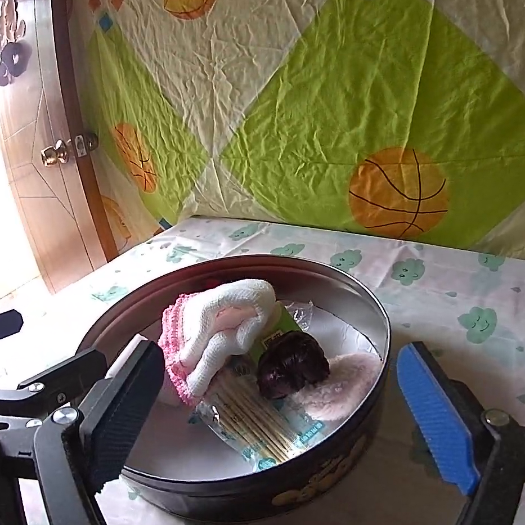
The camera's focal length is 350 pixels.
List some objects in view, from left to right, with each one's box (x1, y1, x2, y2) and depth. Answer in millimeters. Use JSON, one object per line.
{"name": "metal door knob", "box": [41, 140, 69, 167], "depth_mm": 726}
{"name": "dark purple hair clip", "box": [257, 331, 330, 400], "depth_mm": 213}
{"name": "pink fluffy cloth", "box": [291, 352, 382, 422], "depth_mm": 215}

